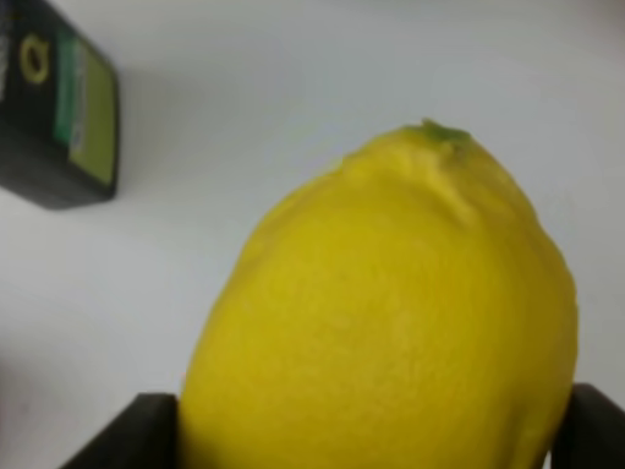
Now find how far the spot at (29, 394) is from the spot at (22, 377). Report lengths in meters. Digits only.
0.008
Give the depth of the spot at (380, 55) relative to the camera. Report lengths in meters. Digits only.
0.327
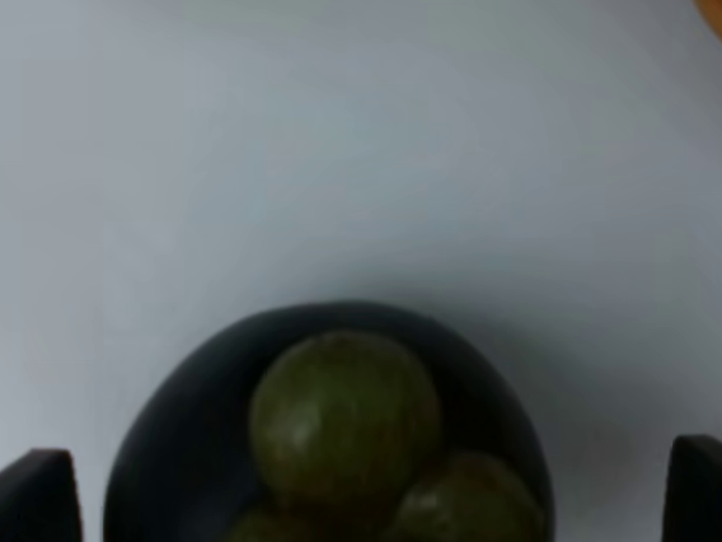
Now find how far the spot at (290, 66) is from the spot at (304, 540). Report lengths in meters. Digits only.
0.092
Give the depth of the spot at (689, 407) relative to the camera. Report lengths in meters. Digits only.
0.151
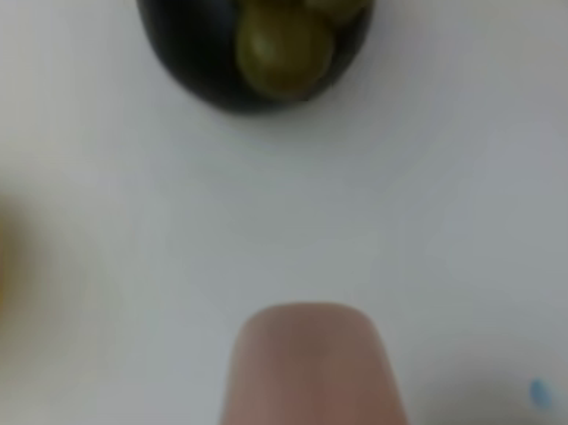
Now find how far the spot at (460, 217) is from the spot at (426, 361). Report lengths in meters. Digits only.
0.047
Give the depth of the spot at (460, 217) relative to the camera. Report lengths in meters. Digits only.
0.283
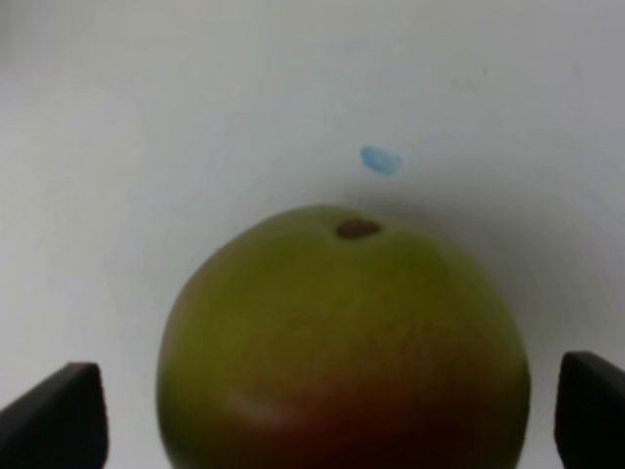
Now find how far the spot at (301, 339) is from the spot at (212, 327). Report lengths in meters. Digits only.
0.017
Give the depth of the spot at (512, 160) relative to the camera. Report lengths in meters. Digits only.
0.156
